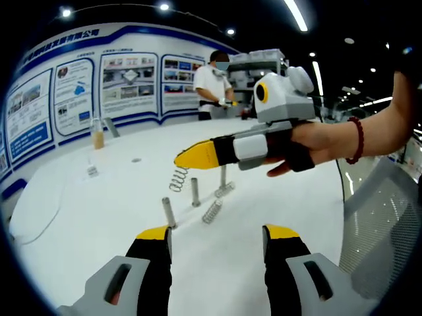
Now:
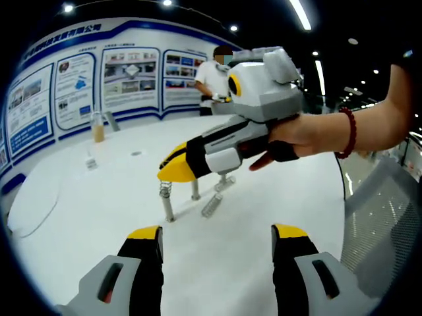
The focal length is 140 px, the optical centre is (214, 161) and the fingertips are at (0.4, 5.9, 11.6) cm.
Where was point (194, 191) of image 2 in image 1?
[194, 197]
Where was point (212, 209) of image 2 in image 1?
[212, 215]
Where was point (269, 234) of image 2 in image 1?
[261, 234]
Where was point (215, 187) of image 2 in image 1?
[215, 194]
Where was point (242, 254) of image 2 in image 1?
[241, 257]
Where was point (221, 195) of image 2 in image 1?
[220, 201]
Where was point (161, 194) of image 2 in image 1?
[163, 201]
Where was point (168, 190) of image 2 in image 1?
[169, 198]
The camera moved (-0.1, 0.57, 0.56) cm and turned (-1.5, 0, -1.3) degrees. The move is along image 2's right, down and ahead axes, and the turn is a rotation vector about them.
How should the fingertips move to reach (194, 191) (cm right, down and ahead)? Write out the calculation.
In image 1: (194, 197)
Lens distortion: small
Corrected for the turn = (194, 197) rotated by (1.5, 0, 1.3) degrees = (193, 193)
Shift in y = 193 − 191 = 2 px, too small to triangulate
Estimated depth ≈ 24.4 cm
Right of the camera ≈ -3.6 cm
Down from the camera ≈ 5.4 cm
Offset = (right, down, depth) − fingertips = (-3.6, 5.4, 24.4) − (0.4, 5.9, 11.6) = (-4.0, -0.5, 12.8) cm
Would closing now pinch that exact spot? no
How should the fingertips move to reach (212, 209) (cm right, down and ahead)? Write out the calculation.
In image 1: (212, 215)
Lens distortion: small
Corrected for the turn = (212, 215) rotated by (1.5, 0, 1.3) degrees = (211, 211)
Shift in y = 211 − 209 = 2 px, too small to triangulate
Estimated depth ≈ 22.3 cm
Right of the camera ≈ -0.3 cm
Down from the camera ≈ 8.0 cm
Offset = (right, down, depth) − fingertips = (-0.3, 8.0, 22.3) − (0.4, 5.9, 11.6) = (-0.7, 2.1, 10.7) cm
Would closing now pinch that exact spot? no
